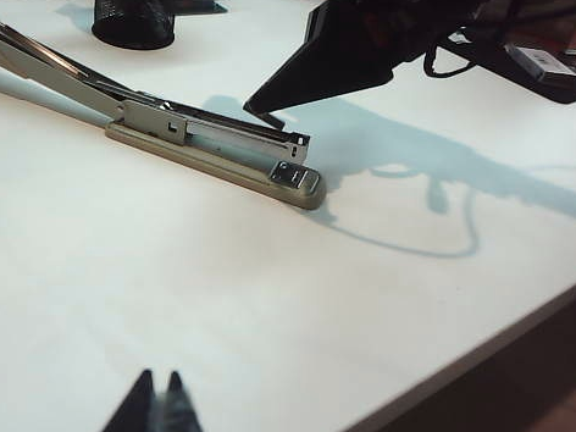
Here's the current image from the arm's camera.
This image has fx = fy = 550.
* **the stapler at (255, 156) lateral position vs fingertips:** 1.4 inches to the right
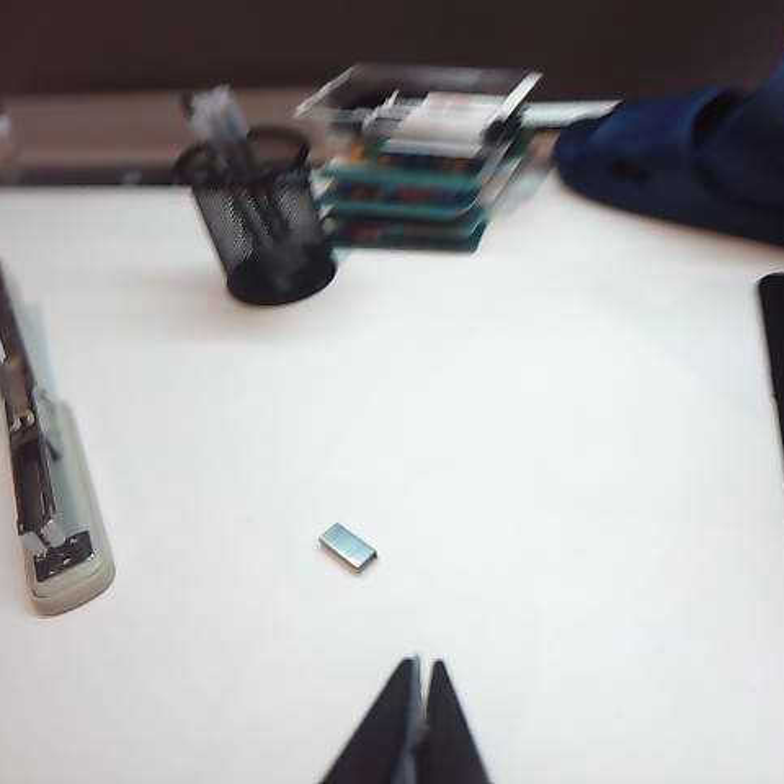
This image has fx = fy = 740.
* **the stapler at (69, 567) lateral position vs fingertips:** 8.0 inches to the left
